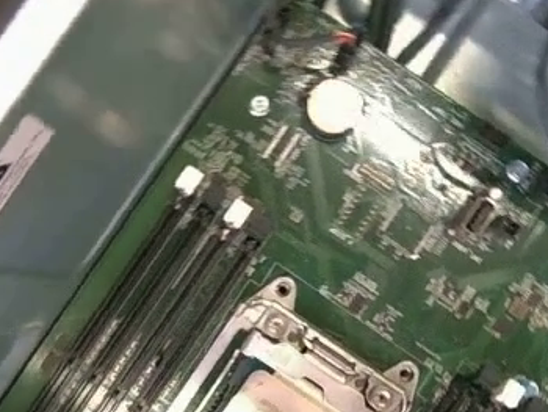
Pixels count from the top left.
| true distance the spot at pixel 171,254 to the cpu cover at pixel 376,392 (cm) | 9 |
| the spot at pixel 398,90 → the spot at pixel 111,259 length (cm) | 13 |
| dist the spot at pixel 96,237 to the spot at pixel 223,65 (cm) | 8 |
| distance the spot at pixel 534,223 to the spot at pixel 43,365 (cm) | 19 |
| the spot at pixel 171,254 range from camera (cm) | 23 |
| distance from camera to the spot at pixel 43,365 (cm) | 22 |
